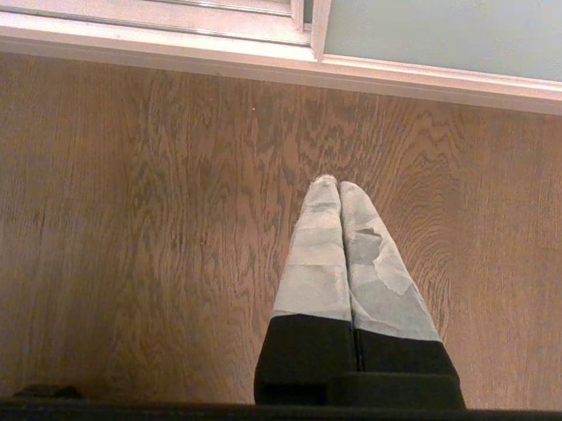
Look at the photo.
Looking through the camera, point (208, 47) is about 0.558 m away.
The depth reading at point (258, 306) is 0.618 m.
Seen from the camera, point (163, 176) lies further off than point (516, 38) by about 0.208 m.
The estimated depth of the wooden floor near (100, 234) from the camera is 0.624 m.
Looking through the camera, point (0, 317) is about 0.622 m away.
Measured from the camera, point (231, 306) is 0.618 m away.
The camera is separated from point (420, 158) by 0.621 m.
